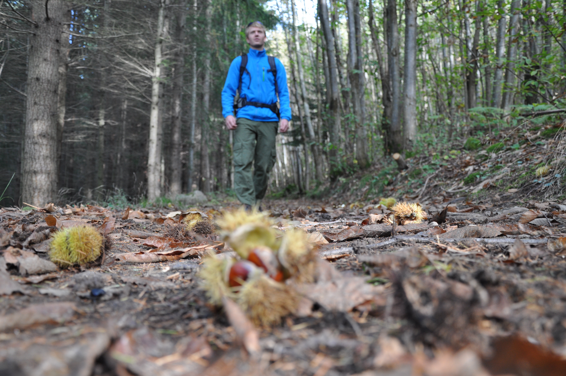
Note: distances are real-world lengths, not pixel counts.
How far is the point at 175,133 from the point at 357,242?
38.7 ft

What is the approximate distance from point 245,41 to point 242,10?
1.38 m

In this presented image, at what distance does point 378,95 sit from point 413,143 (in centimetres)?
1052

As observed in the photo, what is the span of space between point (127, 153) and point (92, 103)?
20.8 ft

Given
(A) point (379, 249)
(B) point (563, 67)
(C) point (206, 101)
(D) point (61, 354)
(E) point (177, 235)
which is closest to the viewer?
(D) point (61, 354)

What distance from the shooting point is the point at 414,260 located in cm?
142

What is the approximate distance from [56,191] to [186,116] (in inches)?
475

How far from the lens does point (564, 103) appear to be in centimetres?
490

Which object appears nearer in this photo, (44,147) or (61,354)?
(61,354)

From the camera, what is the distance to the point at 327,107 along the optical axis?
1173 centimetres

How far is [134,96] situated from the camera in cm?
1376

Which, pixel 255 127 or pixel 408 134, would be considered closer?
pixel 255 127

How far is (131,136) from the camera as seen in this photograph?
821 inches

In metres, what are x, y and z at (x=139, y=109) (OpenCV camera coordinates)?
(-5.36, -2.92, 12.23)

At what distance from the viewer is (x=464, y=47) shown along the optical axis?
33.9ft

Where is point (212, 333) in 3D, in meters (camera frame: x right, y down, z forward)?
(-0.23, 0.48, 1.07)

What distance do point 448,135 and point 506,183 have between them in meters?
4.43

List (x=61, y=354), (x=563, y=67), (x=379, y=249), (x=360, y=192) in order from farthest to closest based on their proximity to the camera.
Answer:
(x=360, y=192) > (x=563, y=67) > (x=379, y=249) > (x=61, y=354)

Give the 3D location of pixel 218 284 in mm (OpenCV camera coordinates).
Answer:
(-218, 323, 1106)

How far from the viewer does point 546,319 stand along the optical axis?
979 millimetres

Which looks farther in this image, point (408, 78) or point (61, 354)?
point (408, 78)

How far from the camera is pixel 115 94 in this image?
15.4 m

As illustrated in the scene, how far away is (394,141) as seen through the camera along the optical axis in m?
8.41
